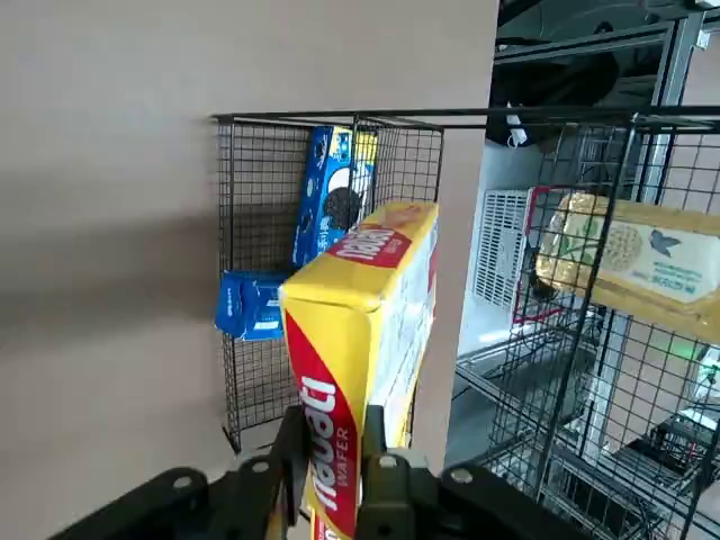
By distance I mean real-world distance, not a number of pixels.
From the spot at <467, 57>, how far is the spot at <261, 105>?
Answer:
0.324 meters.
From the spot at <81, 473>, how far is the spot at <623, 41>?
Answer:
1.395 meters.
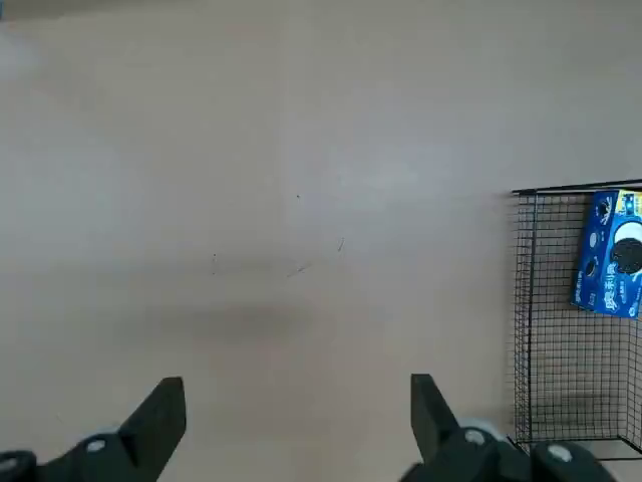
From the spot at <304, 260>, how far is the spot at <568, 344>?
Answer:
0.433 meters.
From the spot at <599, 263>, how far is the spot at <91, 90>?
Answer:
0.776 meters.
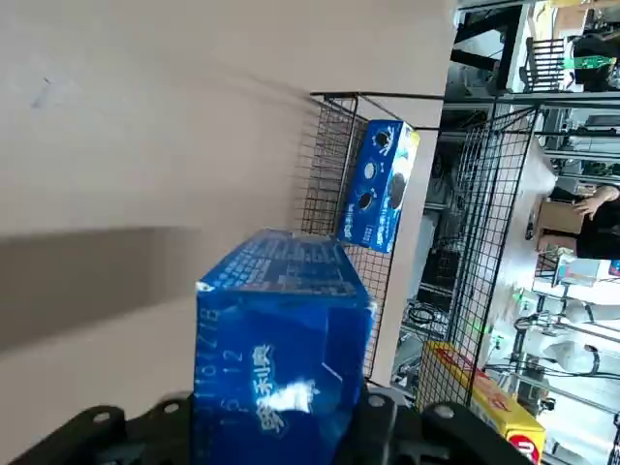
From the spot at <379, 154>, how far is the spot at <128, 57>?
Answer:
0.321 meters.
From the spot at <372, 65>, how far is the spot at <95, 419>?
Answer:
0.524 meters.
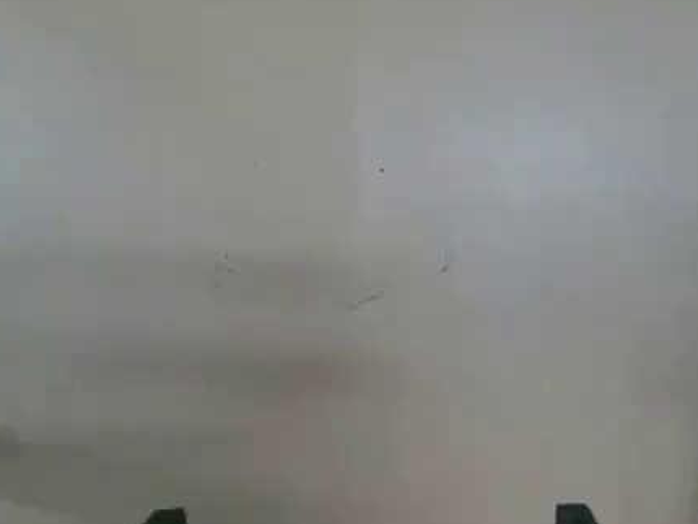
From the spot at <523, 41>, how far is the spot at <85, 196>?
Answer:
0.397 meters.
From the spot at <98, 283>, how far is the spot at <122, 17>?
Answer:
0.228 meters.
